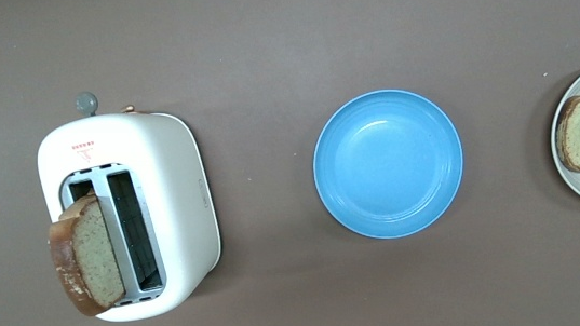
Can you tell how far the blue plate is from the camera?
A: 58 centimetres
B: 34 centimetres
A
width of the blue plate?
A: 9 centimetres
B: 20 centimetres
B
